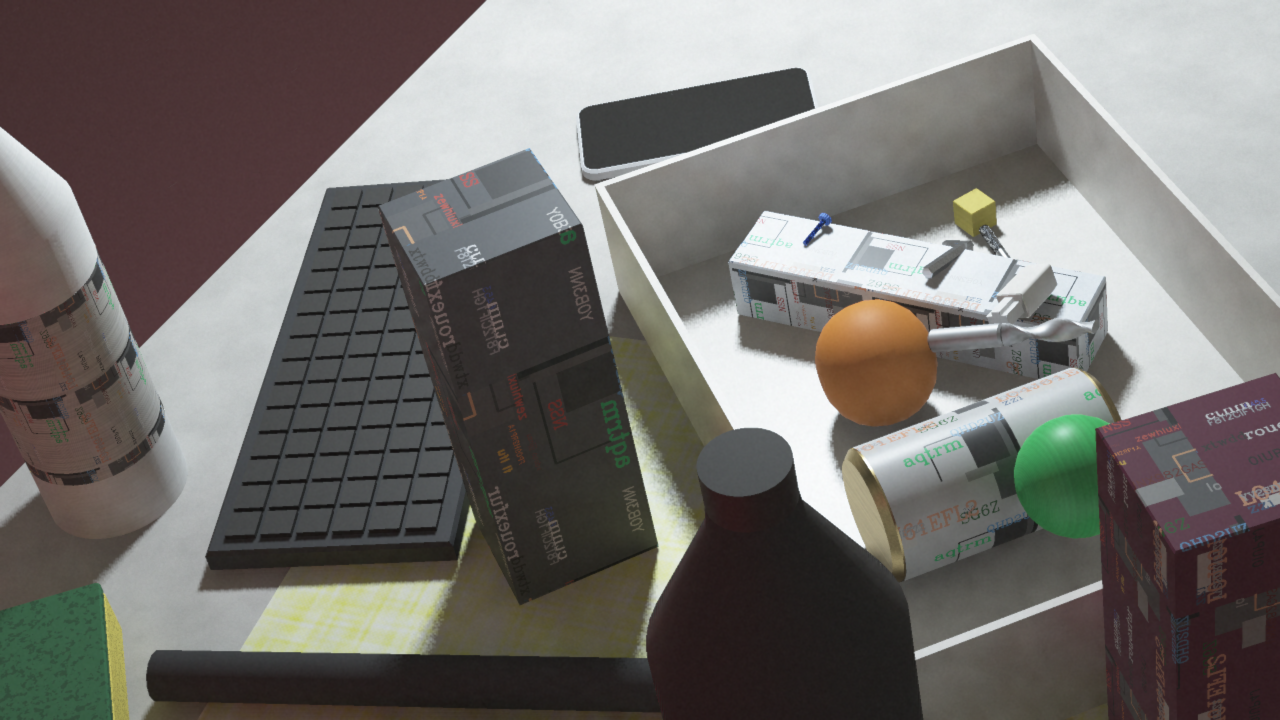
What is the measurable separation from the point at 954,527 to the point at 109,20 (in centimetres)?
220.6

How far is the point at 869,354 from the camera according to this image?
1.088m

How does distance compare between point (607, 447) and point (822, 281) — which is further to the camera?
point (822, 281)

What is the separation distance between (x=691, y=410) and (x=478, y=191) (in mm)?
207

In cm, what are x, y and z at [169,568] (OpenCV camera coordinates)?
(-24.1, 10.7, 114.5)

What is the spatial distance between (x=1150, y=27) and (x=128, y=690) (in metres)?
0.716

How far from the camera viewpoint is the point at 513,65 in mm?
1437

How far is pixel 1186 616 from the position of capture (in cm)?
79.6

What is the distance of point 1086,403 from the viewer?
1.026m

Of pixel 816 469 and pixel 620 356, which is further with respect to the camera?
pixel 620 356

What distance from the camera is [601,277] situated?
126.1 centimetres

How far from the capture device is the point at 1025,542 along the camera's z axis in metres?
1.056

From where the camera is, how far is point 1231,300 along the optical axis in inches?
42.95

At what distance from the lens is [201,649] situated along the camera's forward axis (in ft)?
3.604

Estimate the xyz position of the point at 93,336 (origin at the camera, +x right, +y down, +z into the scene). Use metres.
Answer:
(-0.269, -0.012, 1.098)

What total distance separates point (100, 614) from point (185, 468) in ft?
0.440

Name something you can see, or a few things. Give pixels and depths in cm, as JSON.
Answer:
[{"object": "ball", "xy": [1061, 476], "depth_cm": 96.6}, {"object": "keyboard", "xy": [344, 417], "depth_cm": 118.3}]
